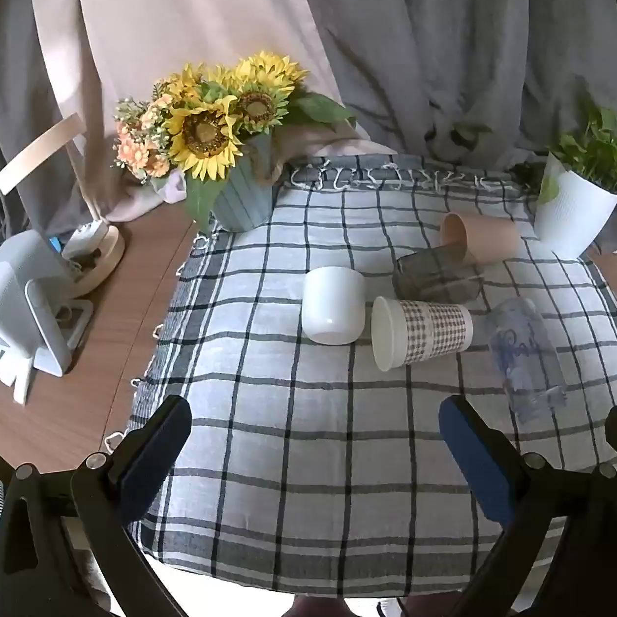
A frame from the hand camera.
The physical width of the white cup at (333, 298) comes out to 6.2 cm.
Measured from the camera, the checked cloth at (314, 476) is 24.6 cm away.
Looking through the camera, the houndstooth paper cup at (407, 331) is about 25.9 cm away.
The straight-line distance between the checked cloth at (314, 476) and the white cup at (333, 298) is 16.8 cm.
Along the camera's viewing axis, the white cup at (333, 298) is 29.0 cm out.
